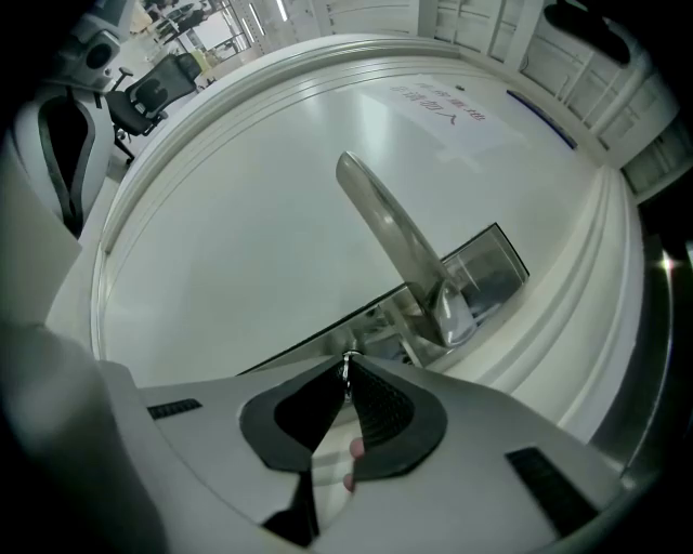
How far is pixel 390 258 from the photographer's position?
3.60 inches

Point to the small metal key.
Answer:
(347,359)

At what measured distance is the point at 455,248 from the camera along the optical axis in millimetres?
141

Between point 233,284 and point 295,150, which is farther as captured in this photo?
point 295,150

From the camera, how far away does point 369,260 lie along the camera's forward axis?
0.150 metres

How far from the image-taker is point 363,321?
0.130 meters

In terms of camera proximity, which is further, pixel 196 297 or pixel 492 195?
pixel 196 297

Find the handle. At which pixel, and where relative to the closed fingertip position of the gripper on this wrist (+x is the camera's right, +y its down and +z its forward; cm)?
[384, 221], offset (2.7, -8.2, -2.1)

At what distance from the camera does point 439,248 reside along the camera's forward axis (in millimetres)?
143

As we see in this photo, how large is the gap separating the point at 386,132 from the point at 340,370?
0.287 m

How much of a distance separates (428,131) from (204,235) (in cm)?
36.1

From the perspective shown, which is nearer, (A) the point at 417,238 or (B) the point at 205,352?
(A) the point at 417,238

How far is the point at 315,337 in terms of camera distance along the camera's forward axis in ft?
0.459

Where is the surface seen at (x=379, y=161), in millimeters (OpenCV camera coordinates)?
(39, -139, 176)

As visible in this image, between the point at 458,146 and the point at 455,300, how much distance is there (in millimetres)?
240

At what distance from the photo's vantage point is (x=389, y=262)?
0.147 m

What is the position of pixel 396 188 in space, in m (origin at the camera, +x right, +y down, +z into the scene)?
(0.054, -0.095, 0.164)

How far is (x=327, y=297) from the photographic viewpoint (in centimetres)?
14.7

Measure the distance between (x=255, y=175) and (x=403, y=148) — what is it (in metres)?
0.211
